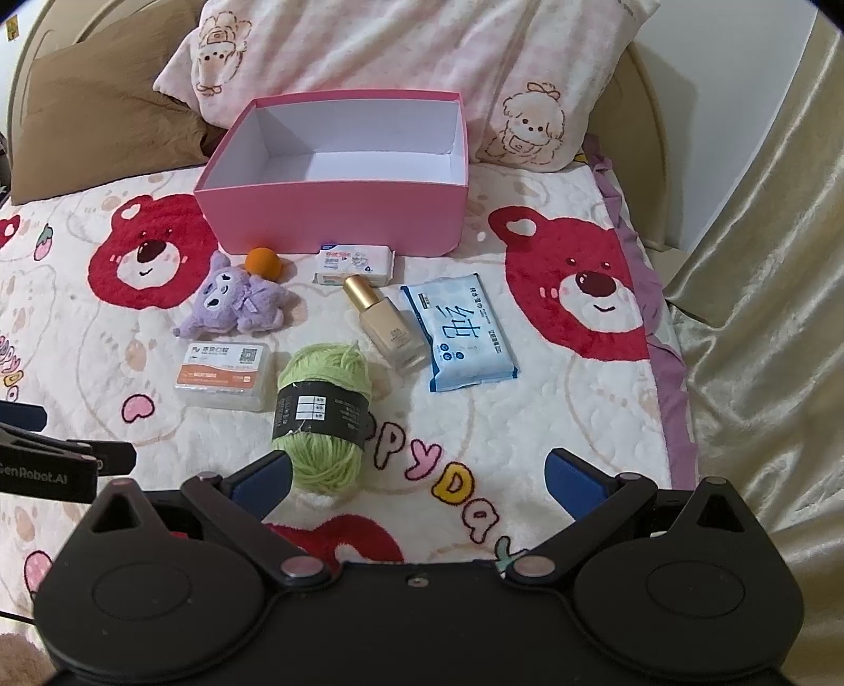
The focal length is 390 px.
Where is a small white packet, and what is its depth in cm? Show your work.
Location: (355, 263)
Endpoints: (316, 264), (393, 267)
Span in pixels = √((393 - 316)² + (267 - 264)²) = 77 px
Actual span ≈ 8.4 cm
Distance from the camera = focal length · actual span / span in pixels = 390 · 8.4 / 77 = 42.5 cm
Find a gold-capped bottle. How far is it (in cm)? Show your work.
Location: (388, 330)
Endpoints: (366, 334), (396, 308)
Span in pixels = √((396 - 366)² + (334 - 308)²) = 40 px
Actual span ≈ 3.8 cm
Distance from the camera = focal length · actual span / span in pixels = 390 · 3.8 / 40 = 37.0 cm
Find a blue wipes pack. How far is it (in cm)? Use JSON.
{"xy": [457, 333], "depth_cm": 37.6}
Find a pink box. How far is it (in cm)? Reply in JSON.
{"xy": [338, 211], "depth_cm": 37.3}
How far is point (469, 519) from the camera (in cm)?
30.9
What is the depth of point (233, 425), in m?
0.33
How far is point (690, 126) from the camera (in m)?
0.57
